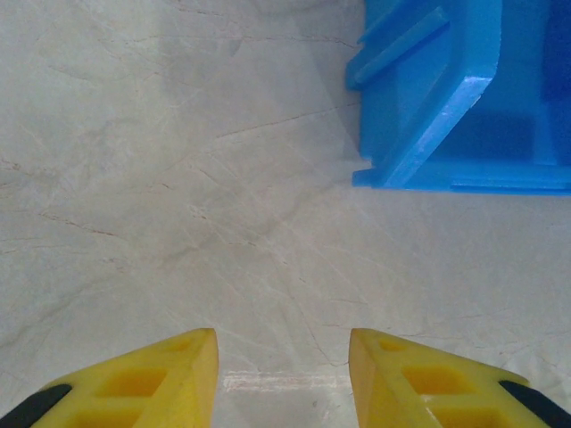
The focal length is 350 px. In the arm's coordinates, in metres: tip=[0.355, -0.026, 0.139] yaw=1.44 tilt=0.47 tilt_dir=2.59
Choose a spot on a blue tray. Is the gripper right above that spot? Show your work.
Blue tray: pixel (462, 80)
Going straight down, the gripper lands at: (241, 268)
Offset right in the picture ≈ 0.060 m
Offset up in the picture ≈ 0.076 m
Picture right, in the arm's axes = (cos(yaw), sin(yaw)) = (cos(1.44), sin(1.44)) = (0.130, 0.991)
Picture up, in the arm's axes = (-sin(yaw), cos(yaw)) = (-0.991, 0.130)
Move = offset right × picture right + offset up × picture up = 0.060 × (0.130, 0.991) + 0.076 × (-0.991, 0.130) = (-0.068, 0.069) m
New position = tip + move = (0.355, -0.026) + (-0.068, 0.069) = (0.287, 0.043) m
Distance to move = √((-0.068)² + 0.069²) = 0.097 m
Lined up (within 0.02 m)? 0.097 ≥ 0.02, so no
